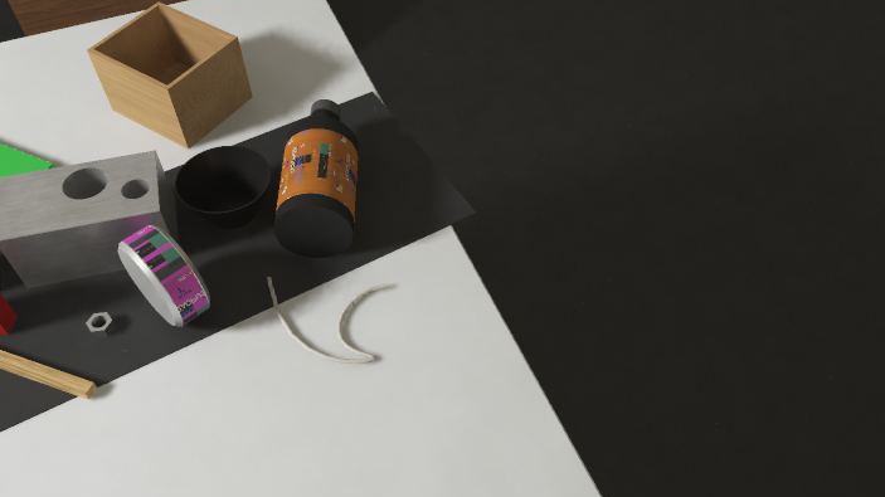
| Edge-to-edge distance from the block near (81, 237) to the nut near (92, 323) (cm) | 5 |
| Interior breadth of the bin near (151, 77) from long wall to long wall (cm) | 9 |
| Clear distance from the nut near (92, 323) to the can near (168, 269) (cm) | 3 |
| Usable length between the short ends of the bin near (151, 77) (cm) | 10 |
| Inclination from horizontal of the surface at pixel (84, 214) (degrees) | 0 |
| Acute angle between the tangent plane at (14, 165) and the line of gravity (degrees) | 90 |
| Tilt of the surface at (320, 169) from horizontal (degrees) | 12 |
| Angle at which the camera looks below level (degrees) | 50 |
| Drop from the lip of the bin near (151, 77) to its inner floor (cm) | 7 |
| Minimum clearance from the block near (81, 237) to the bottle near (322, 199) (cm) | 9 |
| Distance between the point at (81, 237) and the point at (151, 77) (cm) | 28 |
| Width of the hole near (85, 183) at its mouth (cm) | 4 |
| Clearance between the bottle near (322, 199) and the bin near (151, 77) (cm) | 10 |
